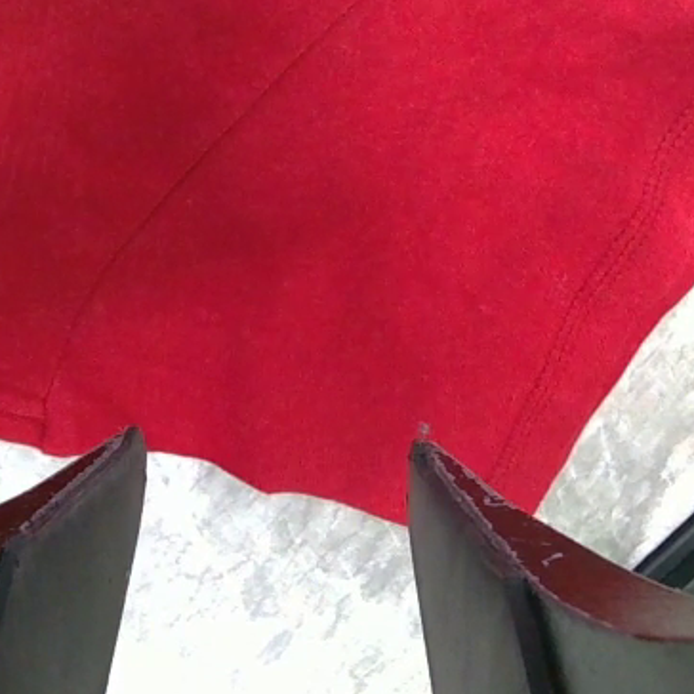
fingertip approach distance the red cloth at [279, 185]: 8 cm.
